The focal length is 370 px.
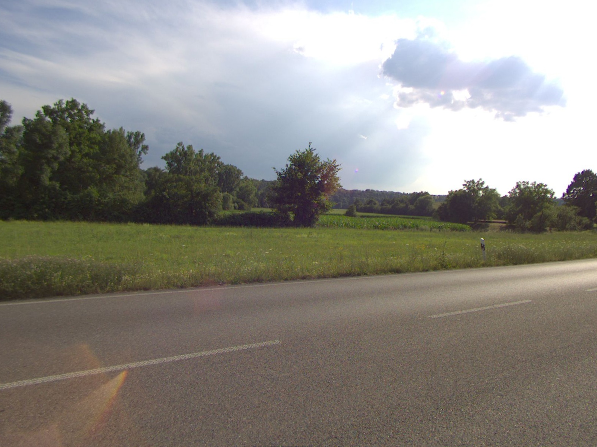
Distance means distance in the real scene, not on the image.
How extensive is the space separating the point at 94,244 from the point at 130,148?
33111 mm

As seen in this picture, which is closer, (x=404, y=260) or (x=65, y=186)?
(x=404, y=260)

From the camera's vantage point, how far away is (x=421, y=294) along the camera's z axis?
25.5 feet

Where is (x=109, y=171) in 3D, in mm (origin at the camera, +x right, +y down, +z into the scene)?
(-21062, -5632, 40544)

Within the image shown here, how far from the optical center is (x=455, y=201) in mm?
74254

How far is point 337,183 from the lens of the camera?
139 ft

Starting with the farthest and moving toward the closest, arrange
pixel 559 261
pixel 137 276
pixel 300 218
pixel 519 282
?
pixel 300 218
pixel 559 261
pixel 519 282
pixel 137 276

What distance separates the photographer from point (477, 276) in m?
10.5

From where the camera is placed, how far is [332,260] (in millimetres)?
11793

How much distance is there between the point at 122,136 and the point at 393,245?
34332 millimetres

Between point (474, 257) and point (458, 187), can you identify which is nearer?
point (474, 257)

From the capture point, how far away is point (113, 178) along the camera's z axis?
3735cm

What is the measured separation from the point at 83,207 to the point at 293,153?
22.3 m

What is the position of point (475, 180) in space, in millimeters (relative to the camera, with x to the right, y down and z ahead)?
(37113, -8797, 78227)

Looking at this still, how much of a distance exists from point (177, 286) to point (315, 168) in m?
35.4

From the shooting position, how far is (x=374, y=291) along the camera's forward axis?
25.7 ft

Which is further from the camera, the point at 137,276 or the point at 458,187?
the point at 458,187

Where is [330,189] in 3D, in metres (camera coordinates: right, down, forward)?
(3.71, -3.81, 42.90)

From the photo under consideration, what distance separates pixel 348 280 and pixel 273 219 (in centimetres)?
3148

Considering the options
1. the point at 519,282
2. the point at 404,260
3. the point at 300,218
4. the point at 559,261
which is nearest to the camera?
the point at 519,282

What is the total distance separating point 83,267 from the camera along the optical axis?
7539mm

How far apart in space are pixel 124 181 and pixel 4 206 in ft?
36.0

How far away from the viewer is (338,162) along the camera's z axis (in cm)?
4318
